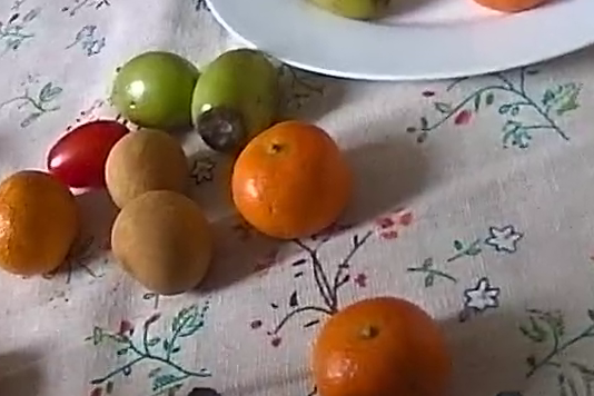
breadth of the brown fruit at pixel 160,241	29 millimeters.
viewer distance to the orange at pixel 383,362	173 millimeters.
line length the orange at pixel 383,362 to the brown fruit at pixel 160,241	78 millimeters.
